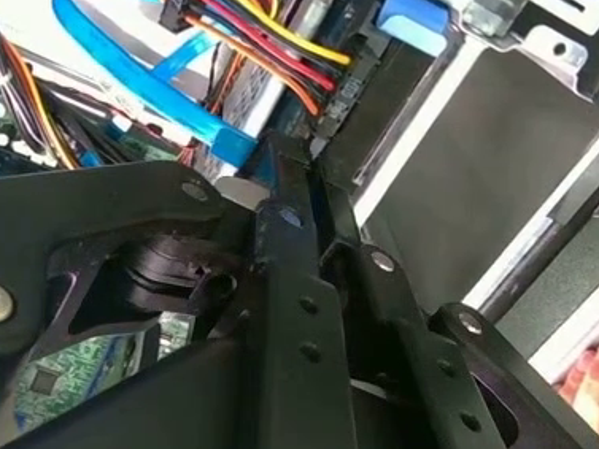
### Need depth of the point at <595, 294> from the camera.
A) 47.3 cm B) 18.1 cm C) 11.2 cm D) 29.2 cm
B

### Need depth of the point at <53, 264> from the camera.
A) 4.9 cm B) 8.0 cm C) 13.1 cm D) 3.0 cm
B

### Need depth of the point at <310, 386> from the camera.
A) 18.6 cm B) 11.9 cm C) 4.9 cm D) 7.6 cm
D

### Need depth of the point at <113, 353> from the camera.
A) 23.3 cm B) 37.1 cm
B

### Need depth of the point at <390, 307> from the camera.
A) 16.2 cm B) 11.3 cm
B

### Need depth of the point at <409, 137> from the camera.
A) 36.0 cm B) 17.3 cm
B

